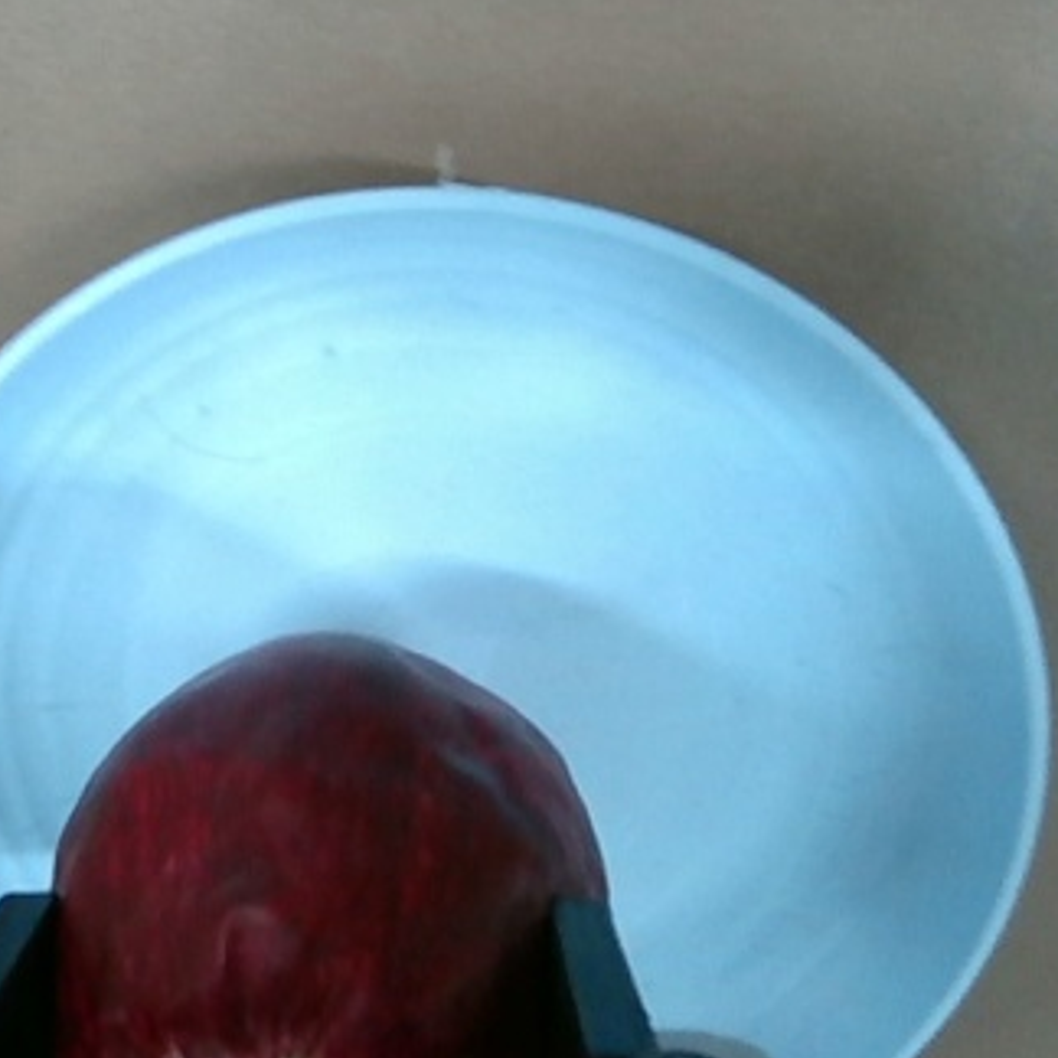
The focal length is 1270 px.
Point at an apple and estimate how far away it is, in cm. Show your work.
Position in the image: (315, 866)
Edges: (58, 960), (538, 967)
Size in pixels = sqrt((538 - 58)^2 + (967 - 960)^2) = 480 px
True size ≈ 5.5 cm
Depth = focal length * true size / size in pixels = 1270 * 5.5 / 480 = 14.6 cm
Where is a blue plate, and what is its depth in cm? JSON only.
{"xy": [533, 442], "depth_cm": 21.2}
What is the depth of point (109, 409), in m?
0.208
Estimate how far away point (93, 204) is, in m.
0.208
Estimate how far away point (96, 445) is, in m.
0.211
